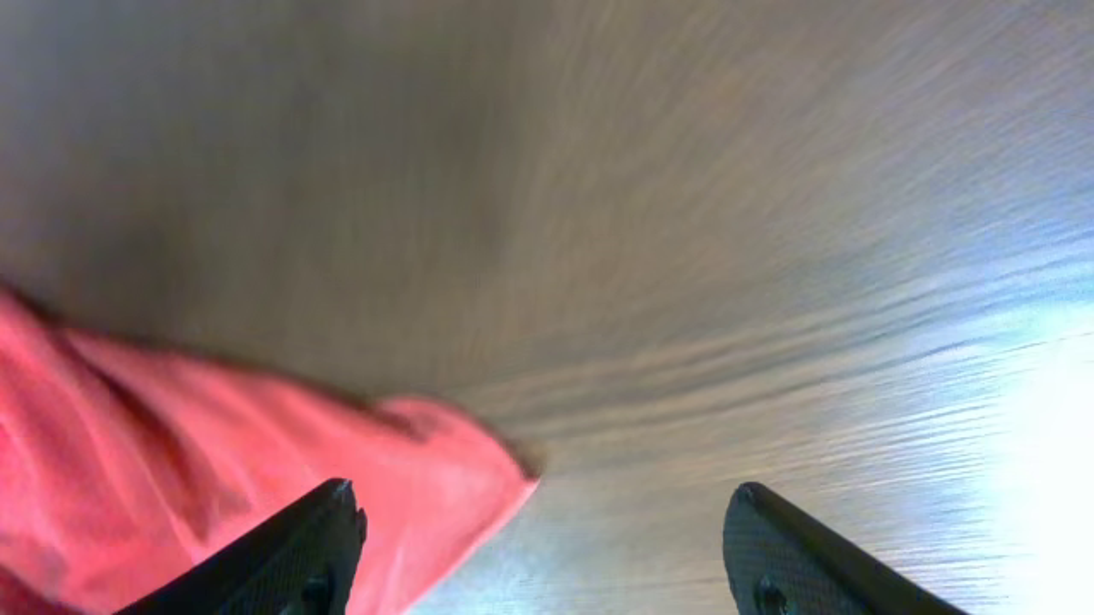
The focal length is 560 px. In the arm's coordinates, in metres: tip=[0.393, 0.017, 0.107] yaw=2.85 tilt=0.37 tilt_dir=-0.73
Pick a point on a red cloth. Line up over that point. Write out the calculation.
Red cloth: pixel (164, 445)
Where the gripper would land: (651, 321)
Error right in the picture ≈ -0.263 m
Error up in the picture ≈ -0.099 m
Picture right, in the arm's axes = (cos(yaw), sin(yaw)) = (cos(2.85), sin(2.85)) = (-0.958, 0.287)
Picture up, in the arm's axes = (-sin(yaw), cos(yaw)) = (-0.287, -0.958)
Move = error right × picture right + error up × picture up = -0.263 × (-0.958, 0.287) + (-0.099) × (-0.287, -0.958) = (0.280, 0.019) m
Target = tip + move = (0.393, 0.017) + (0.280, 0.019) = (0.673, 0.036) m
Distance to move = √(0.280² + 0.019²) = 0.281 m
Lined up before moving (within 0.02 m)? 0.281 ≥ 0.02, so no
